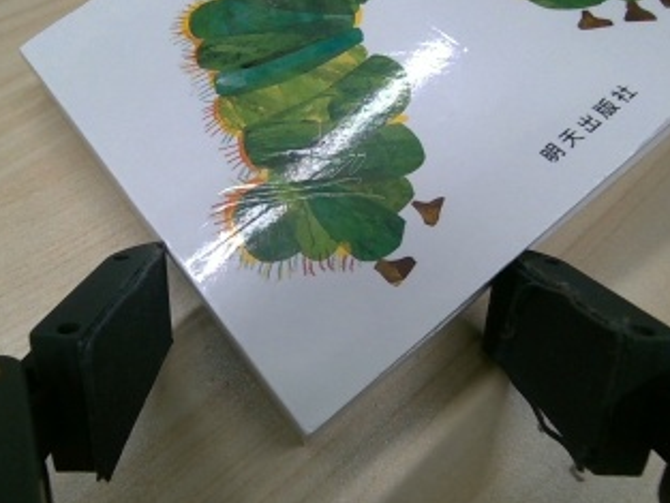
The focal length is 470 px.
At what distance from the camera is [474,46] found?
3.91 inches

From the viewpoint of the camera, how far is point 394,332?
8.0cm

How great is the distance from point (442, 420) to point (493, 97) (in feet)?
0.22

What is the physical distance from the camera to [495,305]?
0.300ft

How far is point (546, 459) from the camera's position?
9.7 cm

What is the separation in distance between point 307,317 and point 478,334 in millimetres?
48

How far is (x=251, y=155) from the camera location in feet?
0.30

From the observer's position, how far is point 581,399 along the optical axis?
0.07 metres

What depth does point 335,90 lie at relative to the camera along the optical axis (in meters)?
0.10

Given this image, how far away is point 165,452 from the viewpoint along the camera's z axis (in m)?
0.09

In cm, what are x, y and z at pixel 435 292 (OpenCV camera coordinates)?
(1.7, 0.7, 8.3)

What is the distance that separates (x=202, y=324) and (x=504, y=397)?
68 millimetres

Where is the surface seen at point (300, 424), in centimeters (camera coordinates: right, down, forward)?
(-0.6, 2.8, 7.5)

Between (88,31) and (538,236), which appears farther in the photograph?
(88,31)

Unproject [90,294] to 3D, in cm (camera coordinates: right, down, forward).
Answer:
(-3.7, 0.7, 6.8)

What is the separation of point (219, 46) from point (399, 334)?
74mm

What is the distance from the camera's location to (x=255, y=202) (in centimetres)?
8.9

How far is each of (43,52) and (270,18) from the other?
0.06m

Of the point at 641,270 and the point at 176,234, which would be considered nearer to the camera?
the point at 176,234

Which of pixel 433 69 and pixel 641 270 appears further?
pixel 641 270

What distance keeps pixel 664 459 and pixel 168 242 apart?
85mm
